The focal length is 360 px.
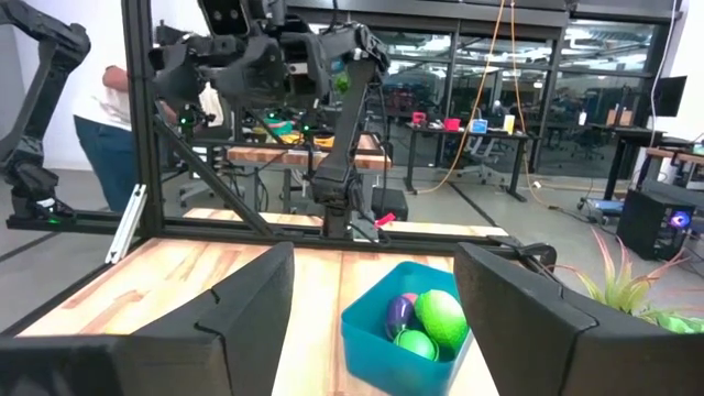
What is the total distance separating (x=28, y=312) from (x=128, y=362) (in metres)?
0.587

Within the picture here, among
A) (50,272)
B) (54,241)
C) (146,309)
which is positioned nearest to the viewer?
(146,309)

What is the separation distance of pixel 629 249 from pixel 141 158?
361.6 centimetres

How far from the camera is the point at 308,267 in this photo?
61.9 centimetres

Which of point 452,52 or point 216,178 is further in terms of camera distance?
point 452,52

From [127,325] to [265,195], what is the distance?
1443 mm

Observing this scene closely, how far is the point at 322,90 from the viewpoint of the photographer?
382mm

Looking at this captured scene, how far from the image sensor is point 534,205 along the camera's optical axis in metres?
3.863

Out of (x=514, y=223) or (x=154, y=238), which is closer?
(x=154, y=238)

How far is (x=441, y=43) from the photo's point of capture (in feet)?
13.263

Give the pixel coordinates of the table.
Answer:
(218, 274)

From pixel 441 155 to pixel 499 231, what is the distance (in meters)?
3.767

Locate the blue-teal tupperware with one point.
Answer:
(409, 326)

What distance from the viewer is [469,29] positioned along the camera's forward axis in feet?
13.015

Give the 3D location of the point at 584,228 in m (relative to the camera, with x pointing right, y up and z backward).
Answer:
(2.165, -0.314, -3.296)

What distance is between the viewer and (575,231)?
10.460ft

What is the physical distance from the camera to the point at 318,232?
2.394 feet

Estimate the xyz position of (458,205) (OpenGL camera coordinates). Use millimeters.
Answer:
(1097, -110, -3670)

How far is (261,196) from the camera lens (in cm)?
181.6
